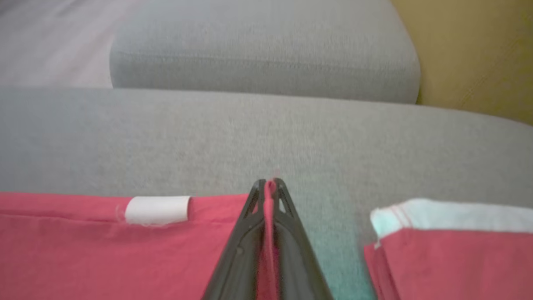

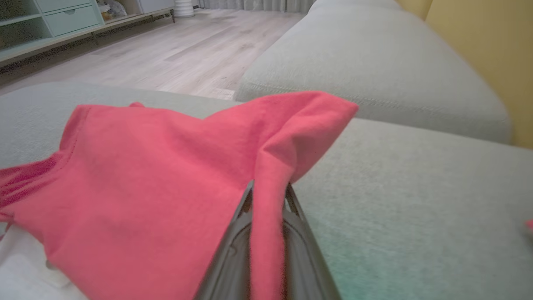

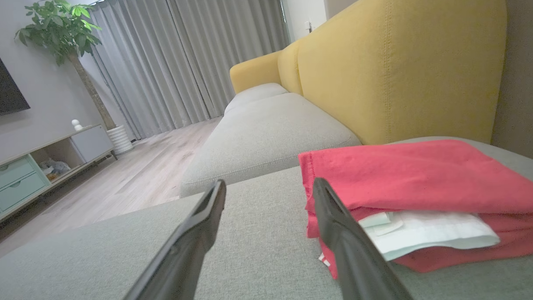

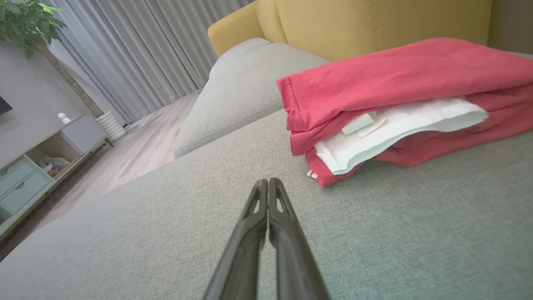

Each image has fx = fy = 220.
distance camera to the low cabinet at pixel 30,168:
174.1 cm.
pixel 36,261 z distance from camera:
31.2 cm.
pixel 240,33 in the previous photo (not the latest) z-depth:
336.4 cm.
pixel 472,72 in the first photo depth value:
31.4 cm.
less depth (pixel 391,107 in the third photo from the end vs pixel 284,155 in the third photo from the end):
Pixel 284,155 in the third photo from the end.
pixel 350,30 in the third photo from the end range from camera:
66.0 cm.
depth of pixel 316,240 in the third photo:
23.1 cm.
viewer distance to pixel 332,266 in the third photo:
18.6 cm.
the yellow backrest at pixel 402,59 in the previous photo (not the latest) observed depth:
47.7 cm.
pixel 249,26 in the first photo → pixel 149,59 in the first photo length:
16.8 cm.
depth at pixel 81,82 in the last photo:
310.7 cm.
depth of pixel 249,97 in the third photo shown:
199.2 cm.
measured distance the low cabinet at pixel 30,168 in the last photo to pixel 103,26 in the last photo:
234.0 cm.
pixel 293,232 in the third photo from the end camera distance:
7.0 cm.
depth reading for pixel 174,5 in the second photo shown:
259.0 cm.
